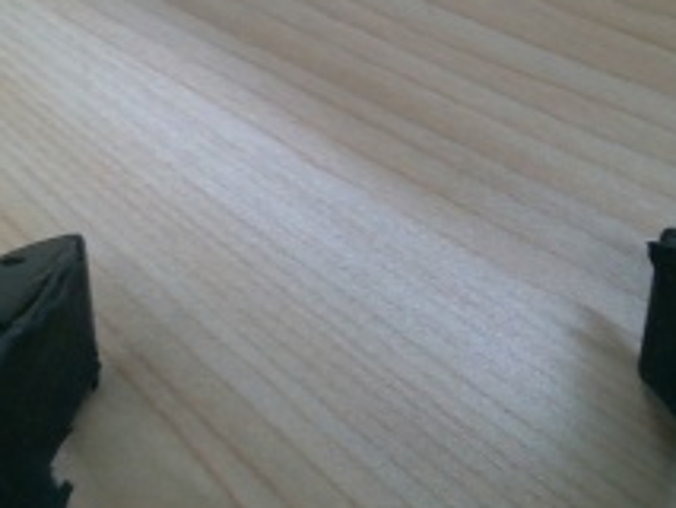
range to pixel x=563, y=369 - 0.105 m
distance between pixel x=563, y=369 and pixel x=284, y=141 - 0.059 m
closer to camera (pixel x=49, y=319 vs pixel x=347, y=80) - pixel x=49, y=319
